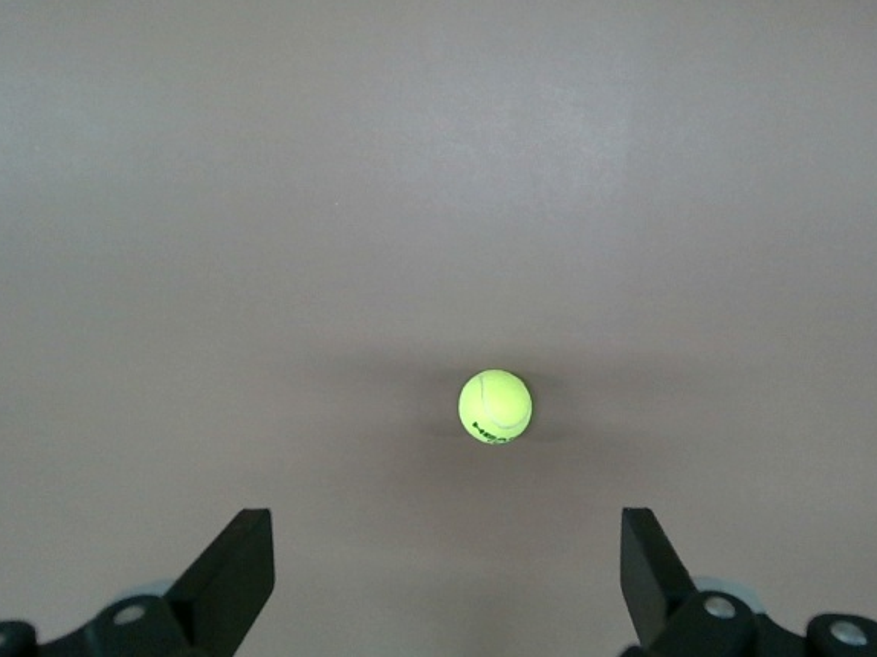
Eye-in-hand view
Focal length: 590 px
Check the distance from my fingertips to the small fuzzy yellow-green tennis ball.

roughly 13.5 inches

